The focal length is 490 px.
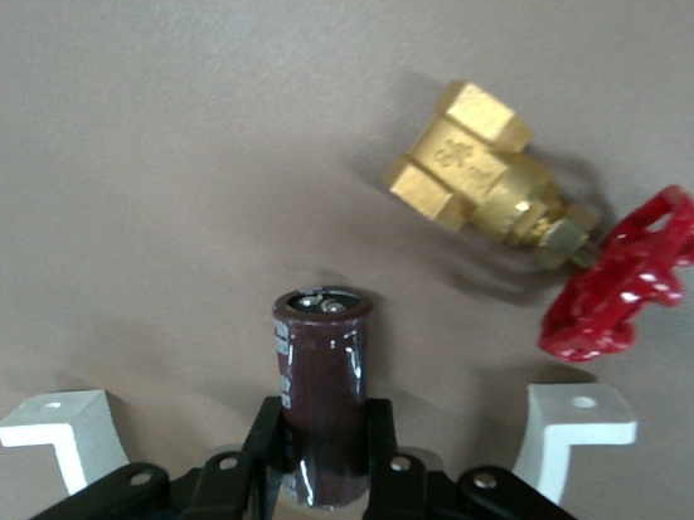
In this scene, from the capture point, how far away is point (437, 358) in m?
0.16

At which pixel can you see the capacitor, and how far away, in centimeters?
(324, 393), 13.8 centimeters

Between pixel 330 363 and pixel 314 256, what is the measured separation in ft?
0.12

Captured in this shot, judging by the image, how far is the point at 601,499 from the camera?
0.555 feet

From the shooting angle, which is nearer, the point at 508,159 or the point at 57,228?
the point at 508,159

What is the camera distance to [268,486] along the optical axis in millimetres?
130

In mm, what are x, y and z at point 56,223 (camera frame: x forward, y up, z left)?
(166, 12, 98)

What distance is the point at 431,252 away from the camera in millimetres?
154

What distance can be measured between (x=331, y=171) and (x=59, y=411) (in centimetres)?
12.2

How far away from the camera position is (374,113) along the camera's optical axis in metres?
0.15

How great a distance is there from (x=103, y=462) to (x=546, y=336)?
15.2cm

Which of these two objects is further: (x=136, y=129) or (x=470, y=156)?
(x=136, y=129)

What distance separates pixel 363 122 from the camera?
147 millimetres

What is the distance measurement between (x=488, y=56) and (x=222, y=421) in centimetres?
15.0

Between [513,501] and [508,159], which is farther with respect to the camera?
[508,159]

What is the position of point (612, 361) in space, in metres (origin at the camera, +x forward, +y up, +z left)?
(0.156, -0.033, -0.087)

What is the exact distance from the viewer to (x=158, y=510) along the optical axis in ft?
0.35

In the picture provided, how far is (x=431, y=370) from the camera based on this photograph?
0.538 feet
